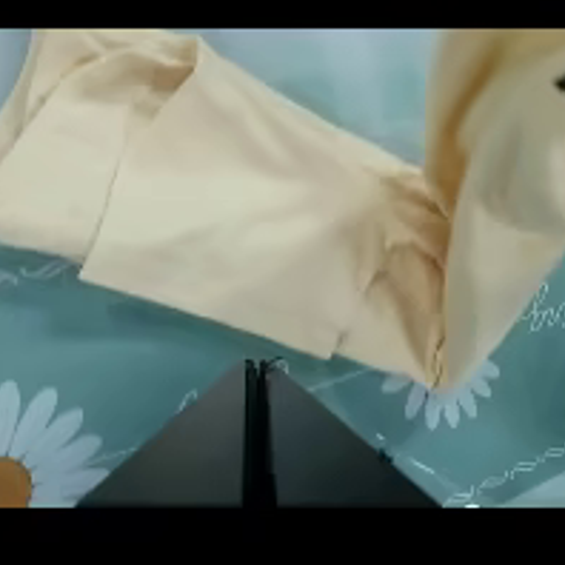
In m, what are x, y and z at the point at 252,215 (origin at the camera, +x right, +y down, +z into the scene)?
(-0.020, -0.044, 0.449)

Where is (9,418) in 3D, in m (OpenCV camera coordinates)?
(-0.147, 0.073, 0.368)

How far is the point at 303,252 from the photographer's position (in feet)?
1.52

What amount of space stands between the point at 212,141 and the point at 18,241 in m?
0.14

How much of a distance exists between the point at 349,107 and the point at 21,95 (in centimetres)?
22.9

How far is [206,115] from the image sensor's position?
44.0 cm

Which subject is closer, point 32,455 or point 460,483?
point 32,455

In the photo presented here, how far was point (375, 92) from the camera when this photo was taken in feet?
1.68

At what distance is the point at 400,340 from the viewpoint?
0.49 meters

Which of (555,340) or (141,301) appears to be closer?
(141,301)

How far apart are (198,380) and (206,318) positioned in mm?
39

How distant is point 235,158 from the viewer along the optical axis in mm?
449

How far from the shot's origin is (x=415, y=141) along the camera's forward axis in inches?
20.79

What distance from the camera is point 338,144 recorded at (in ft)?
1.60

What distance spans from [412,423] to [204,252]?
20.3 centimetres

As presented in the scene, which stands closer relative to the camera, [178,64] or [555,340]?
[178,64]

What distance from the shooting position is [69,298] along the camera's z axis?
1.281ft

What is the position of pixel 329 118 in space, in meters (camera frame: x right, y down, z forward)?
(0.034, -0.118, 0.491)

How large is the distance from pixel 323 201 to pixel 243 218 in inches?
2.46

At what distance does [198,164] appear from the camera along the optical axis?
43.7 cm

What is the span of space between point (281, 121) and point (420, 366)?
200 mm
